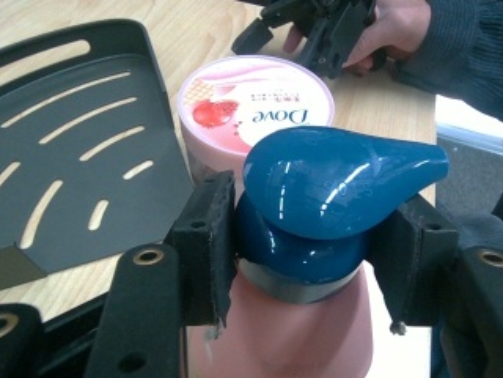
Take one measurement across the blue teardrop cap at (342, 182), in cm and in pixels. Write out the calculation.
Physical size ≈ 2.7 cm
Edge pixels: (333, 239), (351, 133)
Size in pixels = √((351 − 333)² + (239 − 133)²) = 108 px
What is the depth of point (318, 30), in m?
0.275
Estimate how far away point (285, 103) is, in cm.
21.1
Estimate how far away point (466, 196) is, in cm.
106.7
